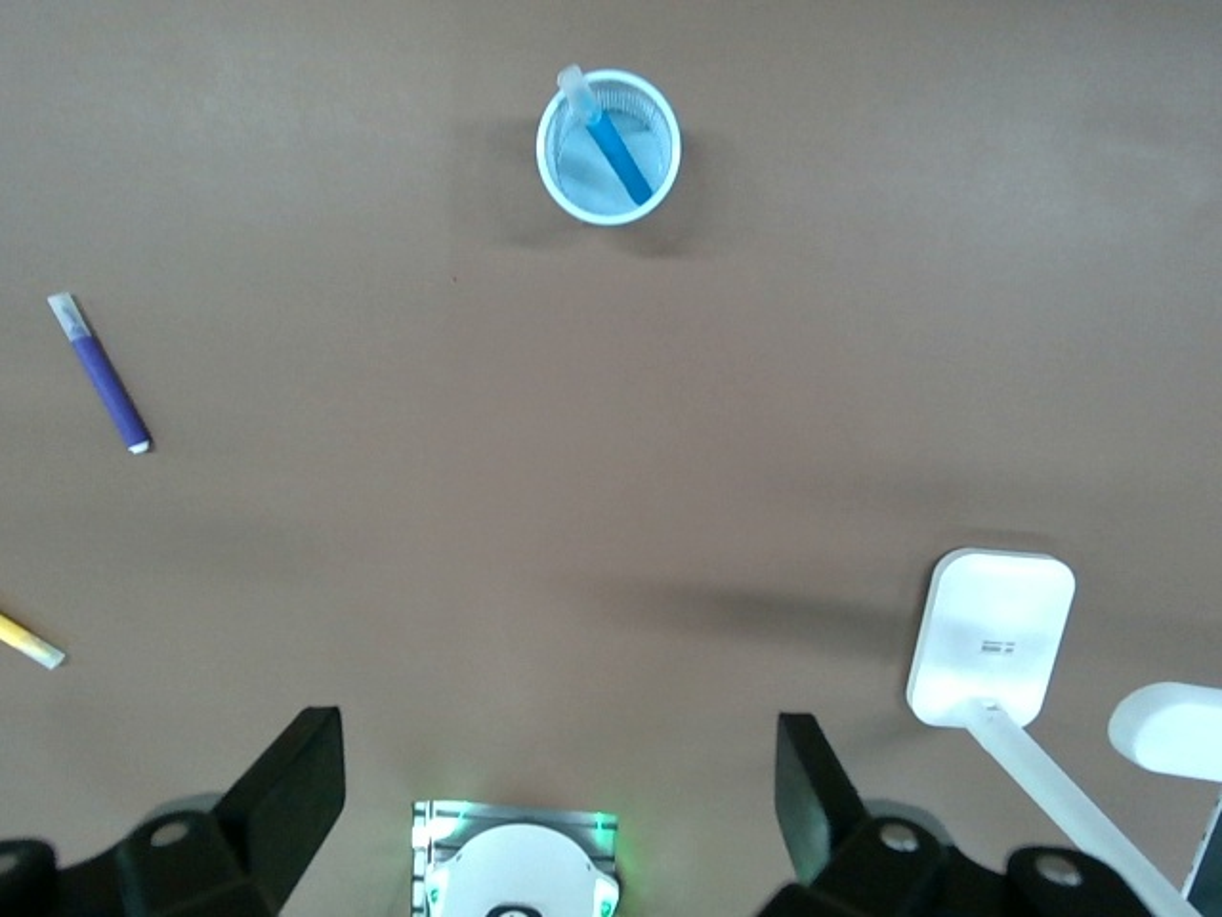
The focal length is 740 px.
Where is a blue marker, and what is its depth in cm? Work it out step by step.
Pixel: (96, 362)
Opposite edges: (58, 294), (144, 452)
Span in pixels = √((144 - 58)² + (452 - 294)²) = 180 px
True span ≈ 13.5 cm
Distance from the camera = focal length × true span / span in pixels = 740 × 13.5 / 180 = 55.5 cm
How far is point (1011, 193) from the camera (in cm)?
55.6
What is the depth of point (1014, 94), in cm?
53.8
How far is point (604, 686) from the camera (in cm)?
66.5
